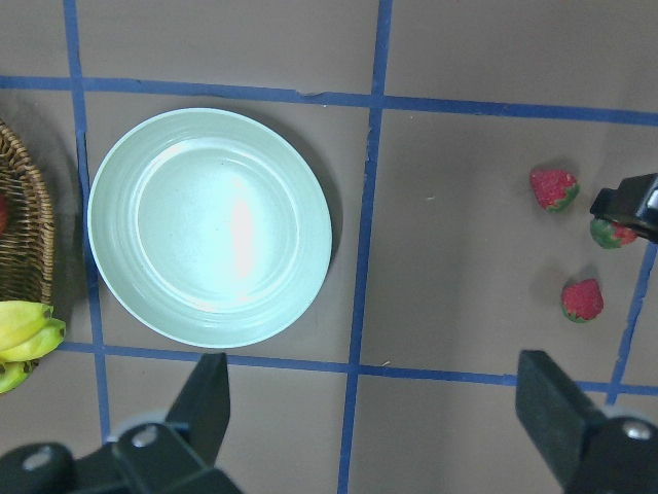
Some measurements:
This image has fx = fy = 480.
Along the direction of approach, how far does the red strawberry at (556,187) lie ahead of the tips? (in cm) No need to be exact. Roughly 21 cm ahead of the tips.
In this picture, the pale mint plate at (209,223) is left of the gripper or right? It's left for the pale mint plate at (209,223).
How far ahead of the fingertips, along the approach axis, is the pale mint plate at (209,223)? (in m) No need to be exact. 0.24 m forward.
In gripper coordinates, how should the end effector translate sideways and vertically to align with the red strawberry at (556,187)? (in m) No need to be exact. Move 0.15 m to the right and 0.04 m up.
